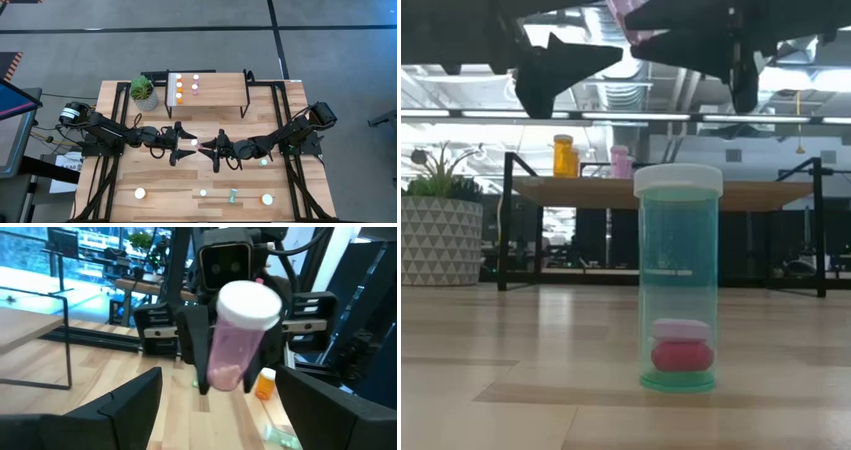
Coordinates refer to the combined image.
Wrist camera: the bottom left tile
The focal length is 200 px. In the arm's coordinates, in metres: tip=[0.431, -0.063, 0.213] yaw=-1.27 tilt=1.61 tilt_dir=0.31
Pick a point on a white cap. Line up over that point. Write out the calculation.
White cap: pixel (248, 305)
Where the gripper would land: (219, 375)
Error right in the picture ≈ 0.003 m
Error up in the picture ≈ -0.010 m, after correcting for the viewing angle (in raw pixels, the point is above the landing spot)
Picture right, in the arm's axes = (cos(yaw), sin(yaw)) = (cos(-1.27), sin(-1.27)) = (0.296, -0.955)
Picture up, in the arm's axes = (-sin(yaw), cos(yaw)) = (0.955, 0.296)
Move = error right · picture right + error up · picture up = 0.003 · (0.296, -0.955) + (-0.010) · (0.955, 0.296) = (-0.009, -0.006) m
Target = tip + move = (0.431, -0.063) + (-0.009, -0.006) = (0.422, -0.069) m
Distance to move = √((-0.009)² + (-0.006)²) = 0.011 m
Lined up before the move (within 0.02 m)? 0.011 < 0.02, so yes
